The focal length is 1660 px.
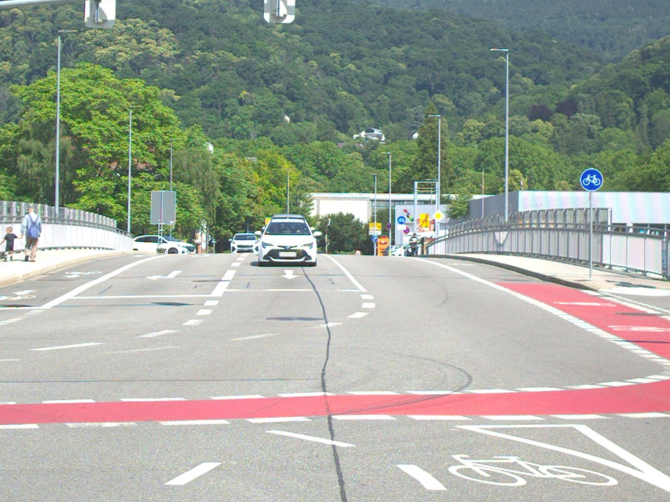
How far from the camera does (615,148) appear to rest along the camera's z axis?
44.1 meters

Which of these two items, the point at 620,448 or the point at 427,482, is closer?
the point at 427,482

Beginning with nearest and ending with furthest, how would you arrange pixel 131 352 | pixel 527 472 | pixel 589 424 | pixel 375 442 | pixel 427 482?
1. pixel 427 482
2. pixel 527 472
3. pixel 375 442
4. pixel 589 424
5. pixel 131 352

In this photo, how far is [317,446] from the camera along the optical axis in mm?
11657

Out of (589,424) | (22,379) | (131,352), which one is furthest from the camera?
(131,352)

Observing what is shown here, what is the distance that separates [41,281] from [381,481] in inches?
1229

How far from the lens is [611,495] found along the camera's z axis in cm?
984

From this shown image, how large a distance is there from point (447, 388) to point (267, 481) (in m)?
6.44

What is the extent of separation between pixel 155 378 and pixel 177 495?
7500 millimetres

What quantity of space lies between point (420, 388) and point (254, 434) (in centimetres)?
407

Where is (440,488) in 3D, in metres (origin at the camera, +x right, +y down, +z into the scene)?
(0.62, 1.40, 9.83)

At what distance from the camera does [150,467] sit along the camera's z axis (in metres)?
10.6

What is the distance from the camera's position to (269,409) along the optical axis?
13935 millimetres

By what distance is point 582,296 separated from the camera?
36.6 meters

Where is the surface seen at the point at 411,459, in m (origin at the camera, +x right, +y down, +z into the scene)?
(0.51, 1.38, 11.06)

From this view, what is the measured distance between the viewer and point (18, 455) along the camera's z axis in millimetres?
10930

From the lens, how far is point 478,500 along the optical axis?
30.9 ft

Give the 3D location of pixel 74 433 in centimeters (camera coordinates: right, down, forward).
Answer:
(-192, 134, 1219)

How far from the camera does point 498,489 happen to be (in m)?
9.86

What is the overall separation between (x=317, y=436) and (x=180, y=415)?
1.73 m

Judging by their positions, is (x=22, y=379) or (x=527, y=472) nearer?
(x=527, y=472)

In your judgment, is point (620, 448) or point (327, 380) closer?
point (620, 448)

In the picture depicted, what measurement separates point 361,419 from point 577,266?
1491 inches
